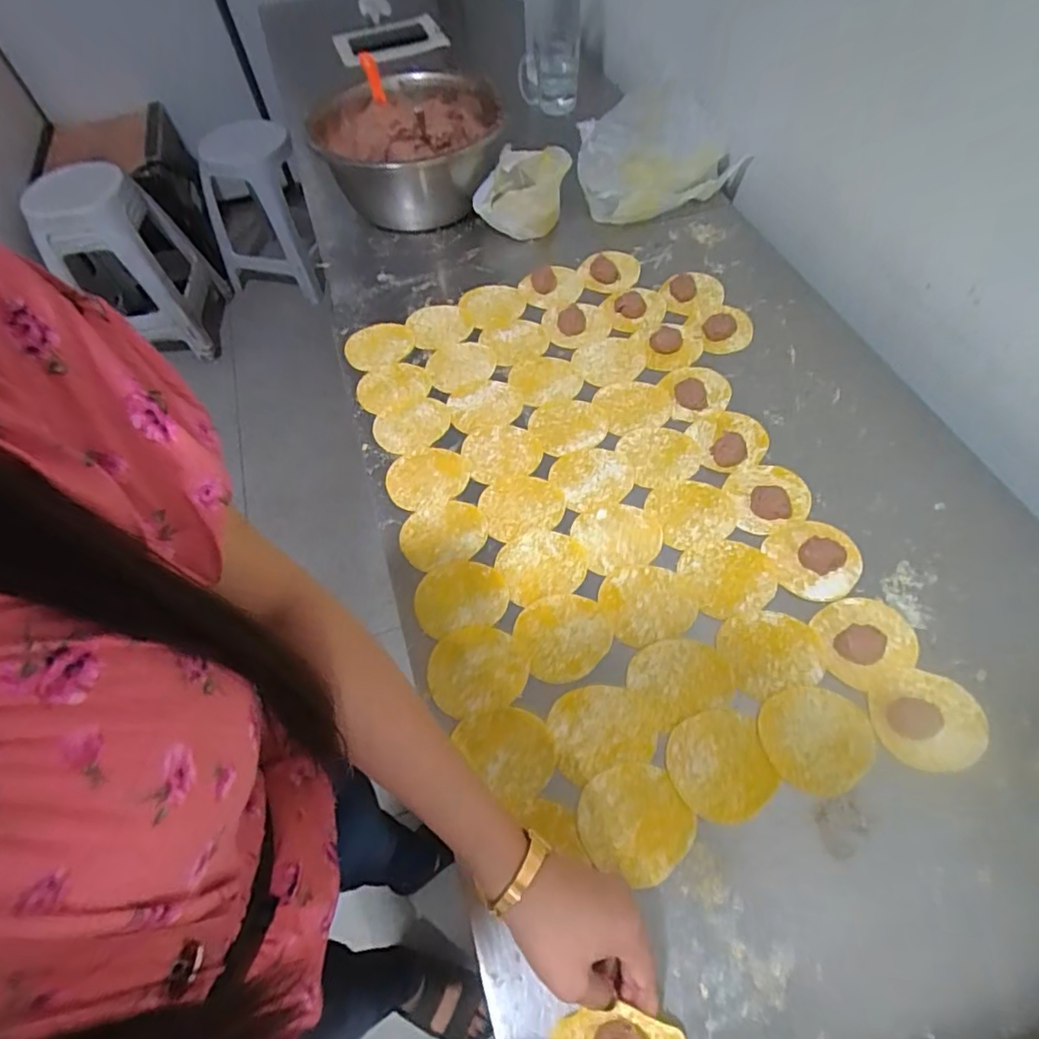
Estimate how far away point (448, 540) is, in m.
0.586
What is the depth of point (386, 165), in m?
0.831
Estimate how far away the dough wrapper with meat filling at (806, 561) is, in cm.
53.8
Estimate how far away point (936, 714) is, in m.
0.466
